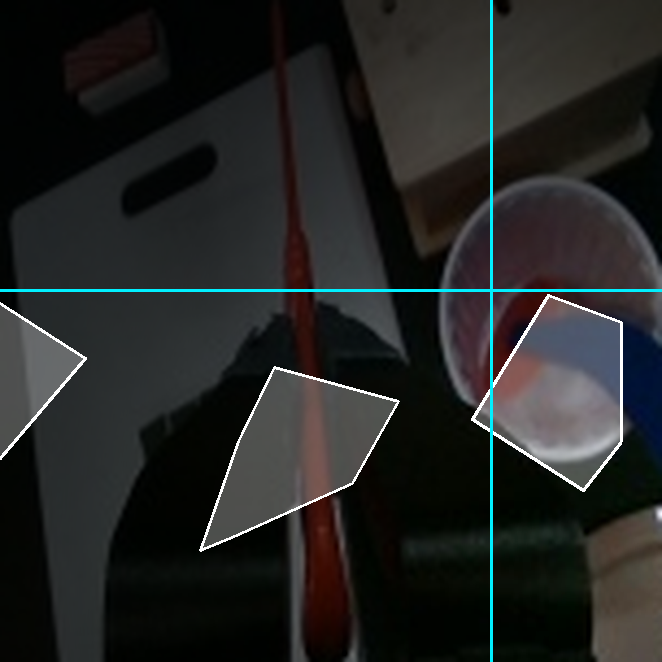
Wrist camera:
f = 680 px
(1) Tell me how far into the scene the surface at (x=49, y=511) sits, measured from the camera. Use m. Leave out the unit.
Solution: 0.465
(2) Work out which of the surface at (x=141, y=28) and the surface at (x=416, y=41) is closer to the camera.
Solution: surface at (x=416, y=41)
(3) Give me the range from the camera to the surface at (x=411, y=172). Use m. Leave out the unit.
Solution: 0.360
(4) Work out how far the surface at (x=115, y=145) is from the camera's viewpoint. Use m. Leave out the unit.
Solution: 0.517
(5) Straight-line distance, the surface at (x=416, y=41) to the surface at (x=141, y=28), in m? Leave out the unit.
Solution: 0.234
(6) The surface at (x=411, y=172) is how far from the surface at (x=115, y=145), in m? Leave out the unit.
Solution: 0.267
